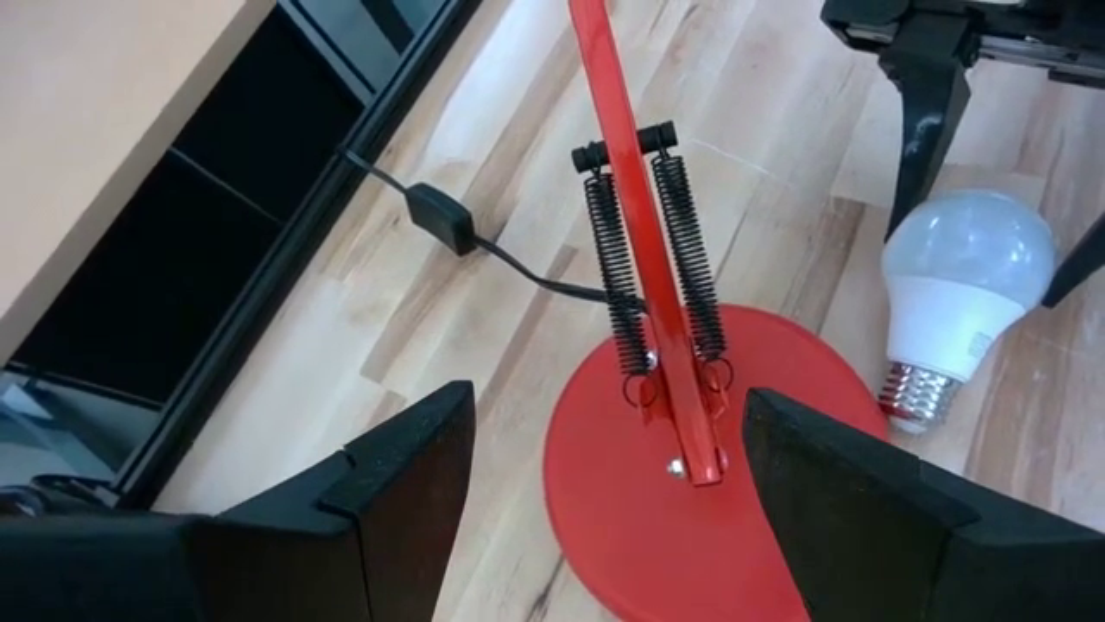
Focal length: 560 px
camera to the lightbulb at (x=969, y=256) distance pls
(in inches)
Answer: 8.4 in
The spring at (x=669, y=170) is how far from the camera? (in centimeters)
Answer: 16.7 cm
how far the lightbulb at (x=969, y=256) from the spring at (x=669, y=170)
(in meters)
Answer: 0.136 m
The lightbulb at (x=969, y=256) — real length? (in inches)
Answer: 3.1 in
